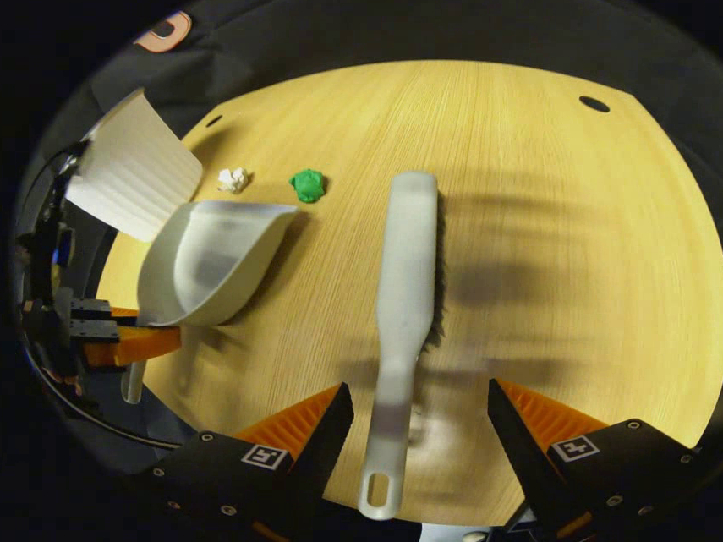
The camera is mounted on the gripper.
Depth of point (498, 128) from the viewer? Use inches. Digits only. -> 9.0
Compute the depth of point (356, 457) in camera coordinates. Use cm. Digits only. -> 16.2
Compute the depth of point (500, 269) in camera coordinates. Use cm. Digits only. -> 17.8
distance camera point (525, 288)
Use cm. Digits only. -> 16.7
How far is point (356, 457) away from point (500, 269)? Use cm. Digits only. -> 19.1
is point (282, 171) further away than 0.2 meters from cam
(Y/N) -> Y
